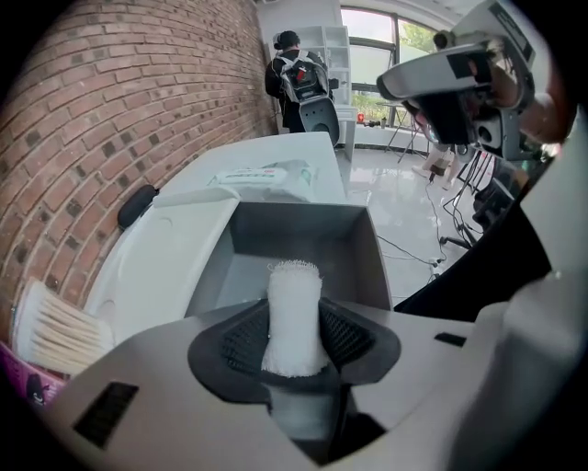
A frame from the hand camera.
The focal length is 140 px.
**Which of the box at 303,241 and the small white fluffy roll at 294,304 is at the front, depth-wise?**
I'd say the small white fluffy roll.

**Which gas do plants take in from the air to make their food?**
Carbon dioxide

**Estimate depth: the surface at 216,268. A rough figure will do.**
12 cm or so.

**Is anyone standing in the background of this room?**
Yes, a person is standing in the background.

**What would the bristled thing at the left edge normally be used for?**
It's a brush, normally used for sweeping or dusting off surfaces.

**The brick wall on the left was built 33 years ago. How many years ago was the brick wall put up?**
33 years ago

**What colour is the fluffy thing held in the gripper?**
It is white.

